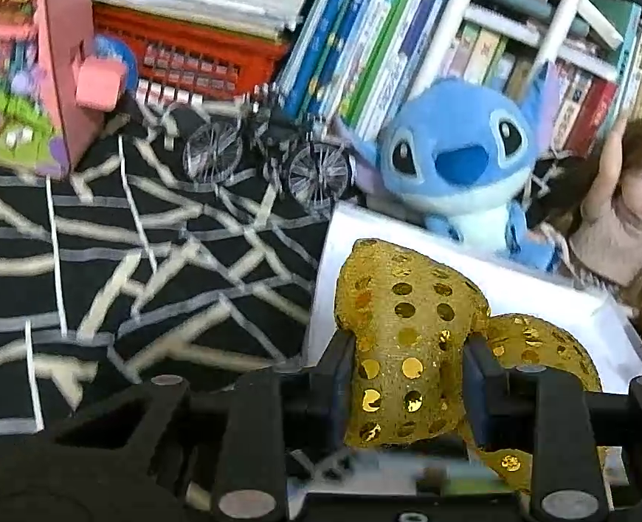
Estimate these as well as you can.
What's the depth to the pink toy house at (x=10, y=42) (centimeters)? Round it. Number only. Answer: 38
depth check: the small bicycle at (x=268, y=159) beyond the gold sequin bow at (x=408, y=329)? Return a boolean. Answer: true
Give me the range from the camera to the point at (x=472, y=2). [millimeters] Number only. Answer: 528
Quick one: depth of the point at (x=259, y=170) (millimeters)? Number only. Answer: 548
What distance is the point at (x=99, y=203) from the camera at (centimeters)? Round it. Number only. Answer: 42
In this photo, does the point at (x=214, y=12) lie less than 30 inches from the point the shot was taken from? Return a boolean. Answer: true
